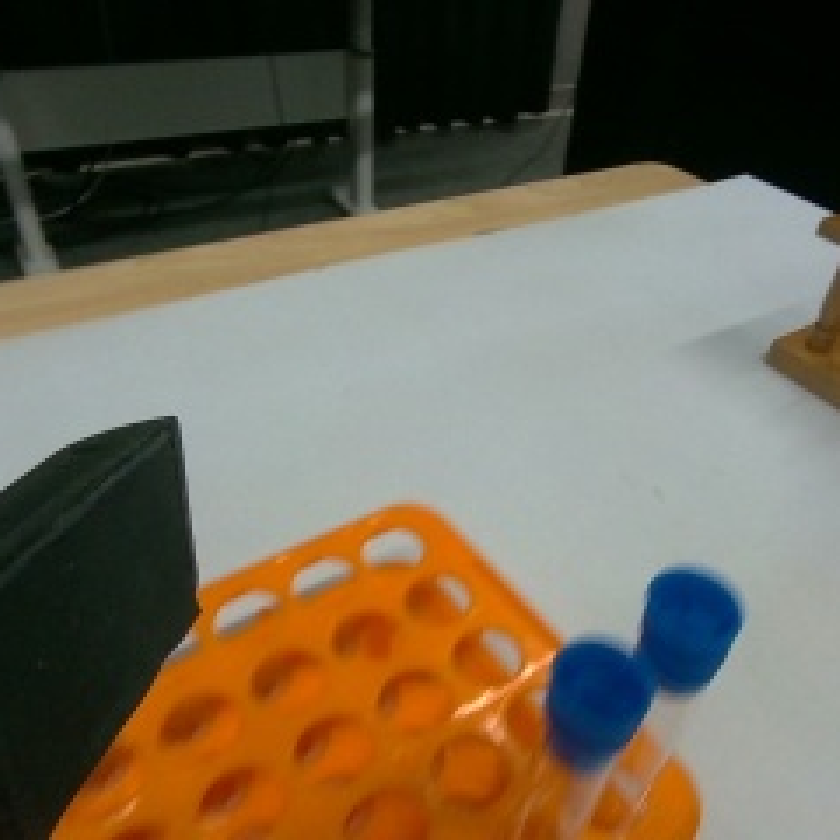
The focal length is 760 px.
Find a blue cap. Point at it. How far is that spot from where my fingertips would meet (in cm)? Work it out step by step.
Where the fingertips would meet: at (551, 471), depth: about 11.4 cm
Blue cap: at (694, 610), depth: about 12.8 cm
Forward = object depth - fingertip depth = 12.8 - 11.4 = 1.4 cm
Right of the fingertips: about 2.5 cm
Down from the fingertips: about 2.4 cm
Distance = sqrt(forward^2 + right^2 + down^2) = sqrt(1.4^2 + 2.5^2 + 2.4^2) = 3.7 cm
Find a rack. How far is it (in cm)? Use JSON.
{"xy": [813, 355], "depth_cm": 40.0}
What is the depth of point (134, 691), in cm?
7.5
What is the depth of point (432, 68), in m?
2.31
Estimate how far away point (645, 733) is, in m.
0.15
